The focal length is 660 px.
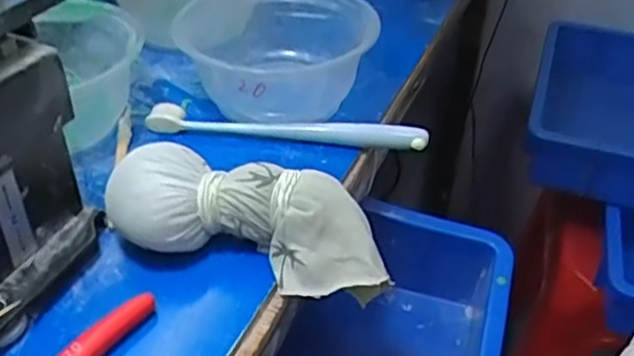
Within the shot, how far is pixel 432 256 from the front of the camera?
484 mm

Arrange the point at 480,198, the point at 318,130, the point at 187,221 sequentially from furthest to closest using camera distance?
the point at 480,198
the point at 318,130
the point at 187,221

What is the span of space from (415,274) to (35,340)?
28.1cm

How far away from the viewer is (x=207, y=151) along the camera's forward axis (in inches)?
17.21

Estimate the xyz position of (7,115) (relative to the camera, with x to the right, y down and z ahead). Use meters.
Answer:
(-0.133, -0.027, 0.283)

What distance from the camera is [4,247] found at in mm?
312

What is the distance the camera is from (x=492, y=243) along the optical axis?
1.506 ft

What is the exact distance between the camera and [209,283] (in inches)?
13.39

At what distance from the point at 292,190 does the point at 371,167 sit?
0.439ft

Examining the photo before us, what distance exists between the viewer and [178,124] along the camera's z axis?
1.410 ft

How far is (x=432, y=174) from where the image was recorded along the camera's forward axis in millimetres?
1245

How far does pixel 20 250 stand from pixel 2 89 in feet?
0.278

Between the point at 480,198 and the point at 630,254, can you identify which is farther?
the point at 480,198

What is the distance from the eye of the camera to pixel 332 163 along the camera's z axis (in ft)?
1.411

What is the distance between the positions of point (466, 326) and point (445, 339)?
2.0cm

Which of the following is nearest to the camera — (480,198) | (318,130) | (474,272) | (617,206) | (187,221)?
(187,221)

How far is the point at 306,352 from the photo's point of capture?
1.521ft

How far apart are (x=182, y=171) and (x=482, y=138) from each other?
86.7cm

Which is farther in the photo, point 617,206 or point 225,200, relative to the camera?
point 617,206

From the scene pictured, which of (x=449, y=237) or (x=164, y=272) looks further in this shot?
(x=449, y=237)

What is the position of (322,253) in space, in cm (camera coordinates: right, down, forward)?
(0.3, 3.9, 33.6)

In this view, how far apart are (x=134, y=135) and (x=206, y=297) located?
0.155 meters

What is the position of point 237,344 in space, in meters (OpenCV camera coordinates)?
(-0.038, 0.079, 0.312)
